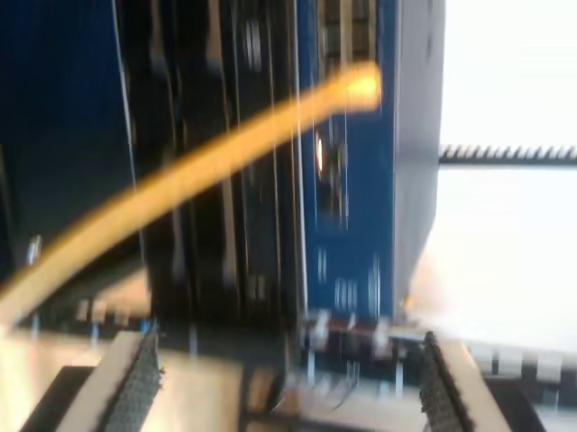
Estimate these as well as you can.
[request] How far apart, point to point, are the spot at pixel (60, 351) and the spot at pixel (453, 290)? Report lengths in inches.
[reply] 32.7
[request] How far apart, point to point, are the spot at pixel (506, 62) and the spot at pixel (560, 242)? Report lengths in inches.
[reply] 12.9
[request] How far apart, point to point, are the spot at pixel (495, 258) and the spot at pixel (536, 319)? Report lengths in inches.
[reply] 5.7
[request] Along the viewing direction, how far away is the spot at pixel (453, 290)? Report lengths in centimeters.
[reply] 105.5
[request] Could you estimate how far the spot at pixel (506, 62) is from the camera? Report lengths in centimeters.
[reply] 91.0
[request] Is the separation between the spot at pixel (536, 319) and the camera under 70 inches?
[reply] yes
